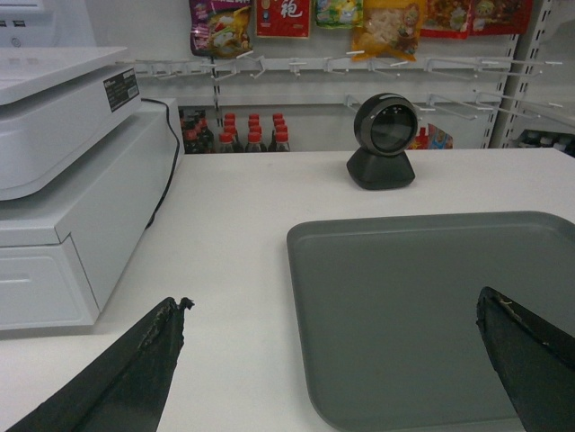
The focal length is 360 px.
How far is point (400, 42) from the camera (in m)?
0.998
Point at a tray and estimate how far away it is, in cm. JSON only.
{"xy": [388, 287], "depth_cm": 36.1}
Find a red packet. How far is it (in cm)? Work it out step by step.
Position in the image: (280, 18)
Endpoints: (256, 18), (309, 18)
Size in pixels = 309 - 256 = 53 px
Physical size ≈ 14.2 cm
Distance = focal length * physical size / size in pixels = 360 * 14.2 / 53 = 96.5 cm
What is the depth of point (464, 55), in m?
1.076
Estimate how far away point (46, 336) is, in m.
0.309
